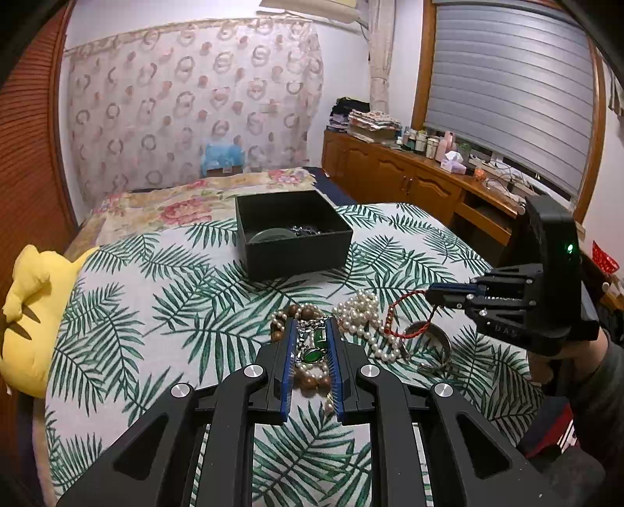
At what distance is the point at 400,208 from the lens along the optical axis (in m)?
0.494

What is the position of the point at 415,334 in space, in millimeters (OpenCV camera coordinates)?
(112, 75, 236)

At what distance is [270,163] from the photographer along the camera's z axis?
6.808 ft

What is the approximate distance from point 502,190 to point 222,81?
2218mm

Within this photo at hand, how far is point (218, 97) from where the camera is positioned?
5.008 ft

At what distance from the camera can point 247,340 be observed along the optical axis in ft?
0.716

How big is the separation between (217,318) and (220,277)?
0.064 metres

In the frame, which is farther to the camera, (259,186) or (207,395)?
(259,186)

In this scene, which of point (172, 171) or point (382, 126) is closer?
point (382, 126)

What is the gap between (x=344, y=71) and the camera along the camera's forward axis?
176.5 centimetres

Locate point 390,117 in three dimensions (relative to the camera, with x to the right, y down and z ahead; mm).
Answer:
(652, -1226, 1642)

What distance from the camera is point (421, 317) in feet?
0.853

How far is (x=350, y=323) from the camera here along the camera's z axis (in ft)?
0.787

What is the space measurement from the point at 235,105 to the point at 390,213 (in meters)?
1.903

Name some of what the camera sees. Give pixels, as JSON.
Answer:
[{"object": "black box", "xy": [293, 234]}, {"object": "yellow plush toy", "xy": [35, 312]}, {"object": "metal bangle", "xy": [427, 343]}]

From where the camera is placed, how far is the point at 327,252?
288 mm

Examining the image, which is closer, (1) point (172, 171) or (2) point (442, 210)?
(2) point (442, 210)

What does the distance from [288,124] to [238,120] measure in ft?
1.502
